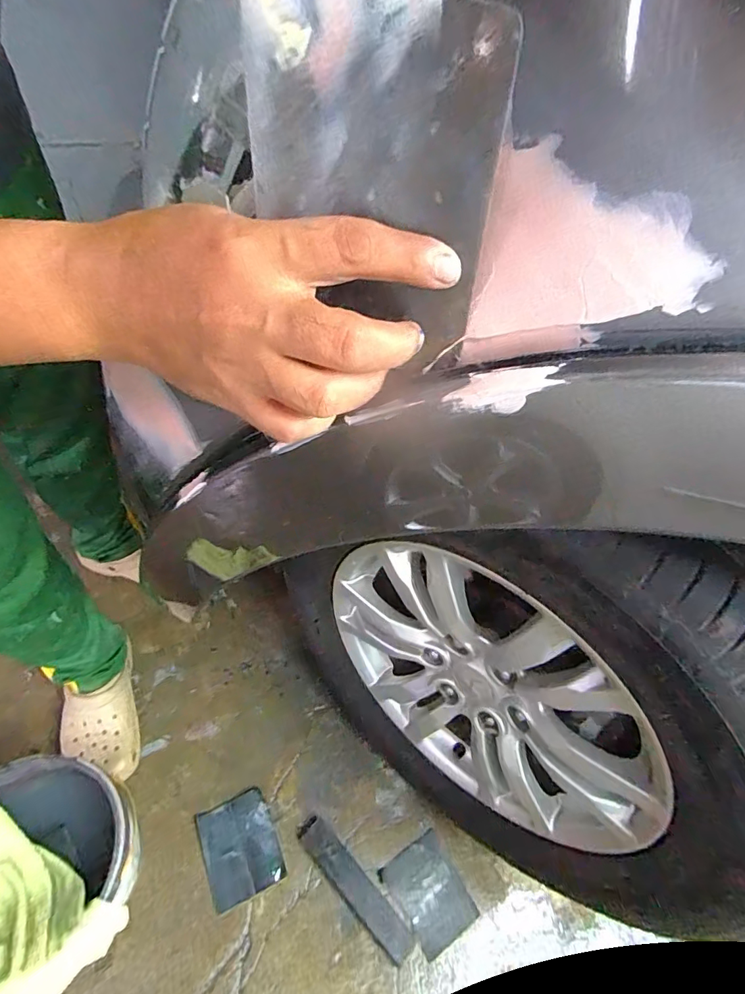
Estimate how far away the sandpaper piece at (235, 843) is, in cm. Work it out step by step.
Opposite edges: (226, 800), (252, 897)
Actual size ≈ 16.6 cm
Apparent size = √((252 − 226)² + (897 − 800)²) = 100 px
Focal length ≈ 480 px
Depth = focal length × actual size / apparent size = 480 × 16.6 / 100 = 79.7 cm
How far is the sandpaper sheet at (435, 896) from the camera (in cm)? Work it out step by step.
Opposite edges: (403, 850), (455, 940)
Actual size ≈ 17.6 cm
Apparent size = √((455 − 403)² + (940 − 850)²) = 104 px
Depth = focal length × actual size / apparent size = 480 × 17.6 / 104 = 81.2 cm
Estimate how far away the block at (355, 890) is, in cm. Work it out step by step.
Opposite edges: (304, 821), (409, 956)
Actual size ≈ 28.0 cm
Apparent size = √((409 − 304)² + (956 − 821)²) = 171 px
Depth = focal length × actual size / apparent size = 480 × 28.0 / 171 = 78.6 cm
